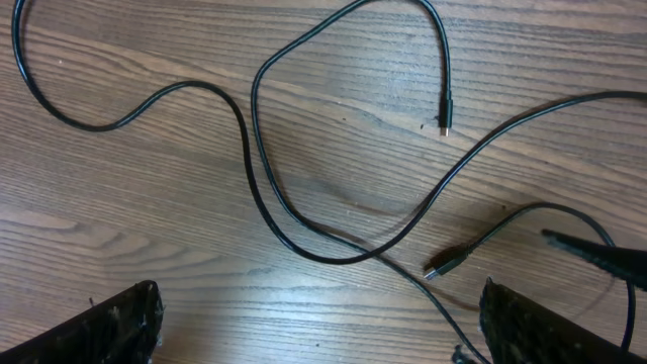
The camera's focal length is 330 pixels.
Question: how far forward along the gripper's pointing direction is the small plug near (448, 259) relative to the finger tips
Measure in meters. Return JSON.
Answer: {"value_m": 0.160}

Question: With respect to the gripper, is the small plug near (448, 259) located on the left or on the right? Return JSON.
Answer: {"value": "right"}

